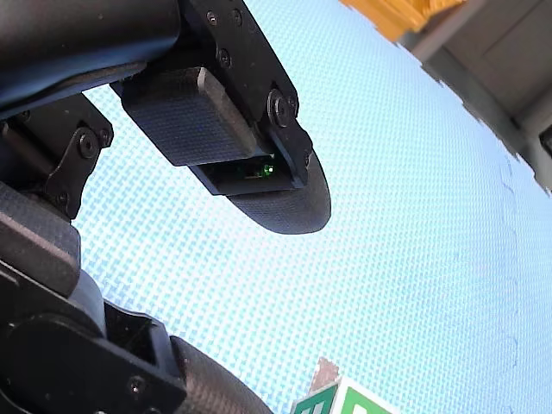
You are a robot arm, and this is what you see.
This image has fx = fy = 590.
Query: Compare the surface at (429, 143) with the surface at (193, 302): which one is closer to the camera?
Result: surface at (193, 302)
Query: distance camera the surface at (347, 210)
Report lengths in cm.
Result: 32.5
Query: Is the surface at (468, 291) or the surface at (534, 145) the nearer one?
Result: surface at (468, 291)
Query: Which is nearer in depth, the surface at (244, 282) or the surface at (394, 313)?
Result: surface at (244, 282)
Query: How far do you reckon the surface at (429, 143) is from the surface at (534, 145) in cm?
Result: 289.6
Query: Quick check: how far is the surface at (193, 302) from the surface at (347, 210) in cm?
Result: 12.5
